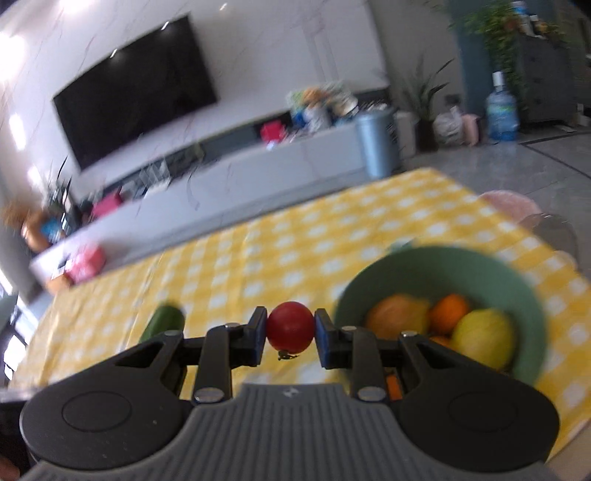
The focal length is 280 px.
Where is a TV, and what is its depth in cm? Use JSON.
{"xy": [133, 88], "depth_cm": 142.0}
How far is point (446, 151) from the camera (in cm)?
178.7
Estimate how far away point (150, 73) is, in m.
1.392
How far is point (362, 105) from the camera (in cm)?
174.8
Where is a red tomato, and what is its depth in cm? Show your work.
Location: (290, 326)
Opposite edges: (277, 306), (304, 350)
Apparent size = √((304 − 277)² + (350 − 306)²) = 52 px
True size ≈ 2.5 cm
Depth = focal length × true size / apparent size = 280 × 2.5 / 52 = 13.5 cm
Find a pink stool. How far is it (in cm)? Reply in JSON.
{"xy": [511, 204], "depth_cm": 68.7}
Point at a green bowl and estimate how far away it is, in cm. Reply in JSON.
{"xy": [517, 292], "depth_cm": 19.4}
